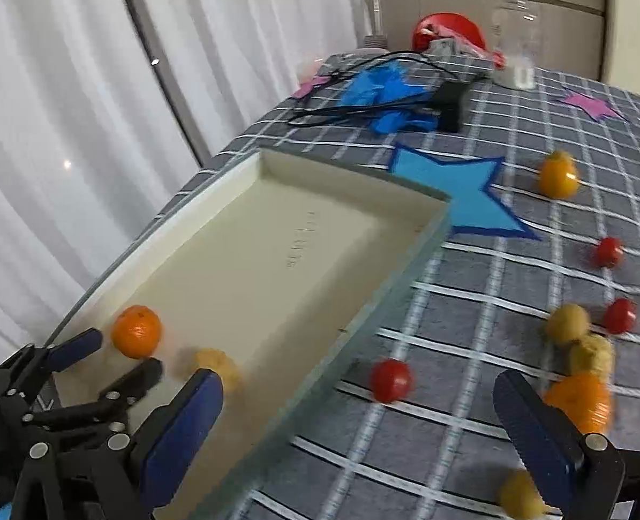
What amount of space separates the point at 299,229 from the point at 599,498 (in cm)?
24.8

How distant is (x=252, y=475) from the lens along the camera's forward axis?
13.5 centimetres

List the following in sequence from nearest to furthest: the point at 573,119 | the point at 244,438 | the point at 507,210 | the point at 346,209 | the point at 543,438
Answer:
the point at 543,438, the point at 244,438, the point at 507,210, the point at 346,209, the point at 573,119

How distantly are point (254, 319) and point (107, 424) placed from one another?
4.60 inches

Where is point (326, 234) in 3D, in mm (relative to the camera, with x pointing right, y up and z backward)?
(5, 19, -249)

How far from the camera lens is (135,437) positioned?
0.225 feet

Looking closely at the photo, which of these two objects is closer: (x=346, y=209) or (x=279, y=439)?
(x=279, y=439)

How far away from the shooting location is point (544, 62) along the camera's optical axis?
1030 millimetres

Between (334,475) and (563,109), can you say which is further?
(563,109)

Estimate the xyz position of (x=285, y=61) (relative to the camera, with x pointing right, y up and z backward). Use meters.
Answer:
(-0.120, 0.609, -0.884)

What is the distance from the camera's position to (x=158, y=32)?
0.516 metres

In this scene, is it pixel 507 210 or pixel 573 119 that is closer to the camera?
pixel 507 210

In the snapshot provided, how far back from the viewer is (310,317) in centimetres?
20.3

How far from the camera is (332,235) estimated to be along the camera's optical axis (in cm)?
24.6

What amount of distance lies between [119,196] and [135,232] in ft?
0.292

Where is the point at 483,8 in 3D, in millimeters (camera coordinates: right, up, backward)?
(664, 1121, -999)

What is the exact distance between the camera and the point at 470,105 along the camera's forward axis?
35.2cm

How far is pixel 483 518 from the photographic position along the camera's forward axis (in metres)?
0.104

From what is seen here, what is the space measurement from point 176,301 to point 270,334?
0.311ft

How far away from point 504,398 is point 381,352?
0.305 feet

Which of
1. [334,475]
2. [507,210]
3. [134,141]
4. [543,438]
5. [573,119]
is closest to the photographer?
[543,438]

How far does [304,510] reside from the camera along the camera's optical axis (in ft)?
0.428

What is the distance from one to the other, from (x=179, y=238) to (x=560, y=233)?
0.324 metres
